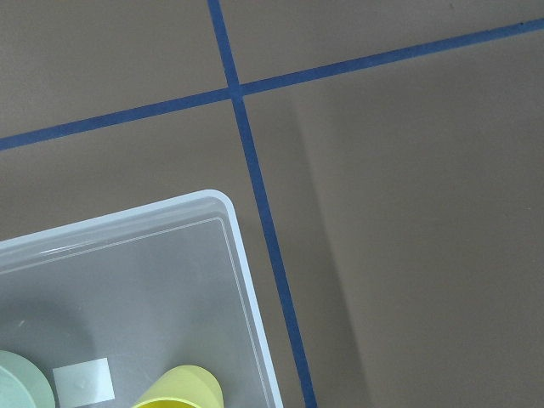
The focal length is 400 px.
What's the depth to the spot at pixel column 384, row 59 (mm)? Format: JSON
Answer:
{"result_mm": 345}
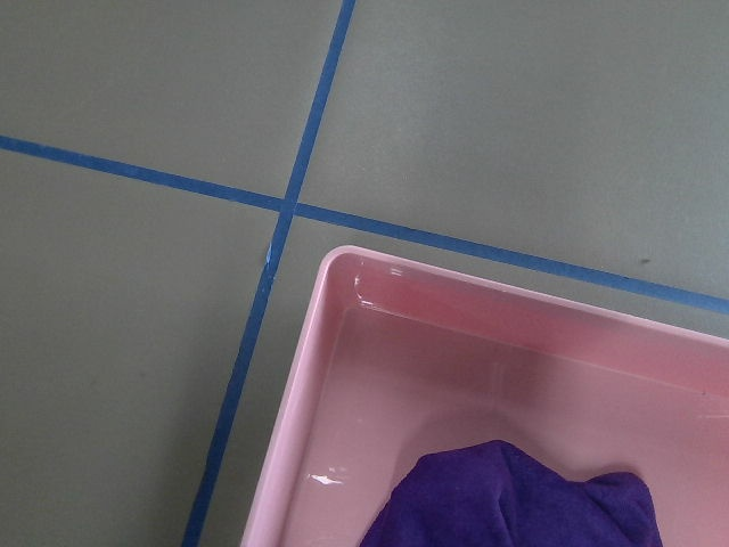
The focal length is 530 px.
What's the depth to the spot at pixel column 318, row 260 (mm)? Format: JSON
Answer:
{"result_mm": 376}
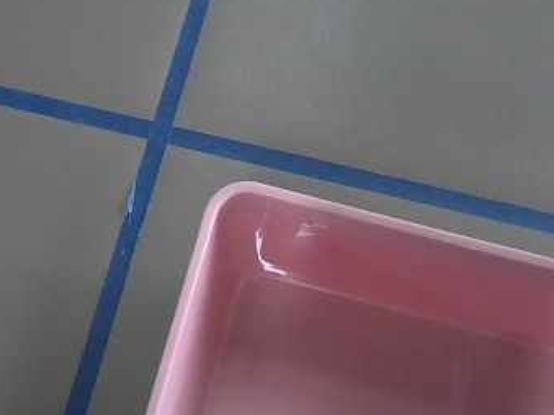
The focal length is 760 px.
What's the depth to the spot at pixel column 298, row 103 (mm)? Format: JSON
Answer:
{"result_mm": 390}
